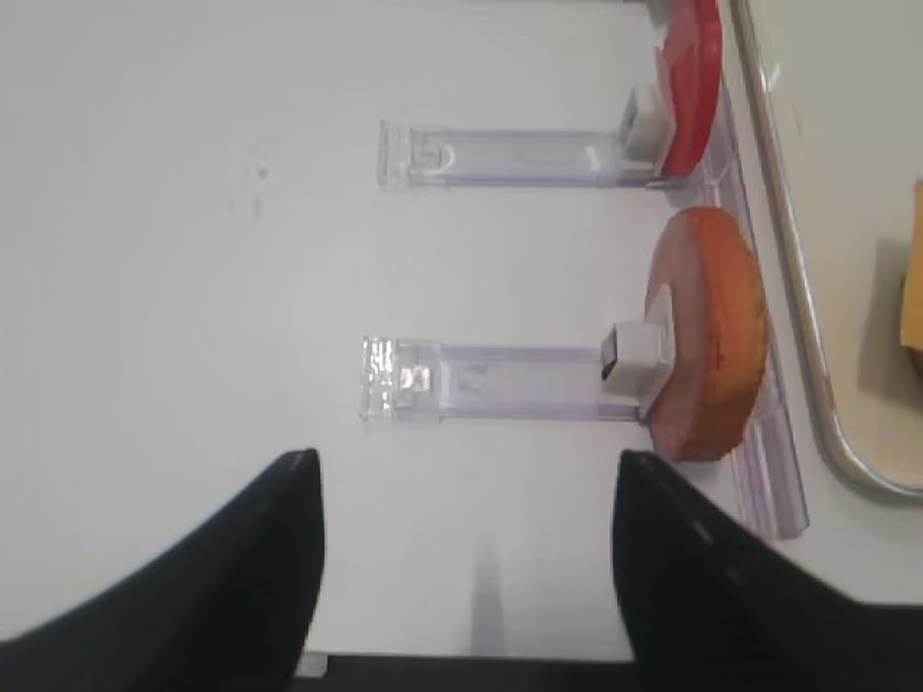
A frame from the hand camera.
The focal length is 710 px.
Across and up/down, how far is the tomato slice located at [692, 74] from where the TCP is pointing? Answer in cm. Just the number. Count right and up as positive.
(10.3, 5.5)
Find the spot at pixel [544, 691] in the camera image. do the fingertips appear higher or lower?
higher
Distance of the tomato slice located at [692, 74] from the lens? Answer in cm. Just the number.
31.4
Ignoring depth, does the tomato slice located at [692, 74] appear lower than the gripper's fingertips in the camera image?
no
